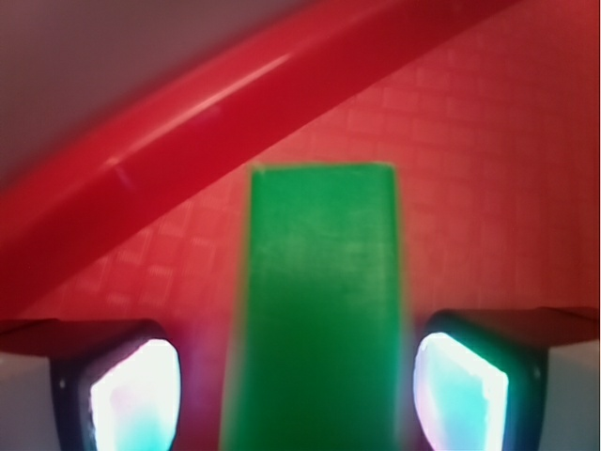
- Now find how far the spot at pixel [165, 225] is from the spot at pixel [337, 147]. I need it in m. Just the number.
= 0.06
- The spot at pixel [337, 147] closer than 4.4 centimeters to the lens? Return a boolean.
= False
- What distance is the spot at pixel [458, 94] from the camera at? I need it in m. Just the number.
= 0.10
